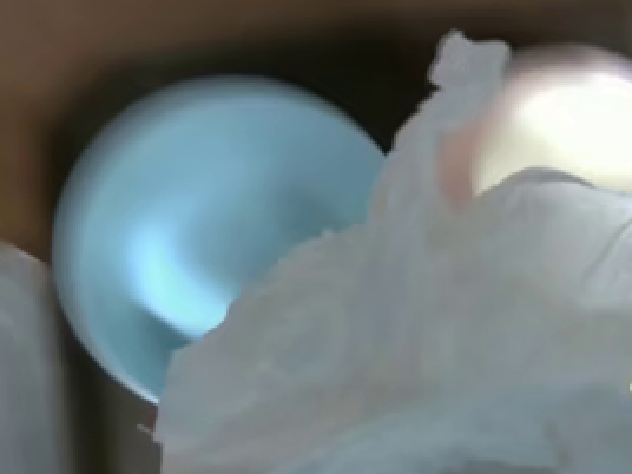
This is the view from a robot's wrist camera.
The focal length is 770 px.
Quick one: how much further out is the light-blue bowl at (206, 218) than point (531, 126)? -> by 7.7 centimetres
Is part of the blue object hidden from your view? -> Yes, part of it is covered.
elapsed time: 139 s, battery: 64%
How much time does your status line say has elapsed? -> 139 s
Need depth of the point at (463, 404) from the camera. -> Its depth is about 8.0 centimetres.
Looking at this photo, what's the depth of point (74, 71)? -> 34.8 centimetres.
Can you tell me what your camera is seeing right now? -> I can see a round, light-blue bowl, partly covered by a crumpled, pale sheet with a ragged edge that looks like paper or thin plastic. Behind the sheet on the right is a bright, cream-coloured rounded object with a pinkish edge. The background is dark and brown, and there's another greyish shape at the left edge.
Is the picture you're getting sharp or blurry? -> Blurry
